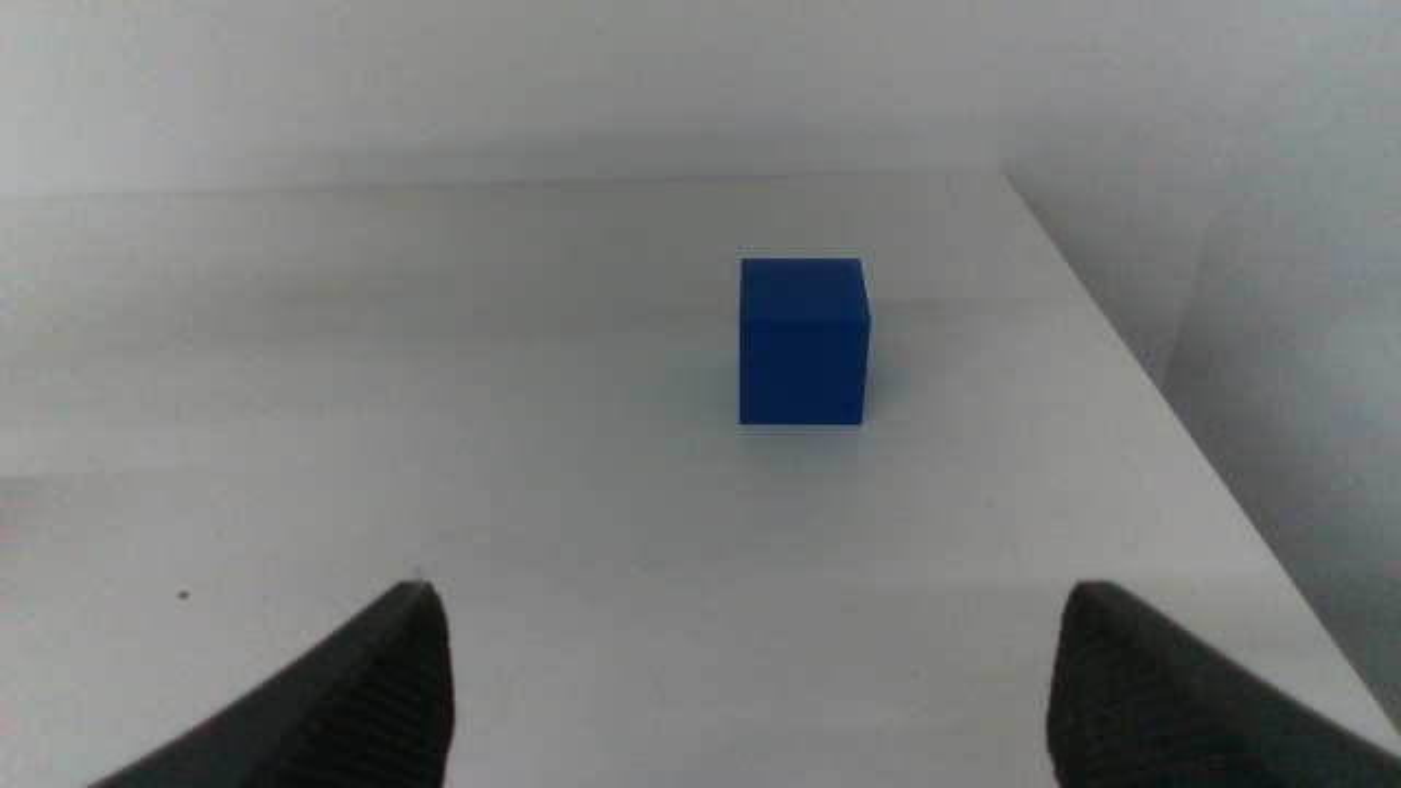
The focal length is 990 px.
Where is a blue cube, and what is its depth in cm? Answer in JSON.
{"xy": [804, 340], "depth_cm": 36.8}
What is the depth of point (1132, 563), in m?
0.324
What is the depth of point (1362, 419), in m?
0.493
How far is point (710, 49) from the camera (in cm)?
56.5
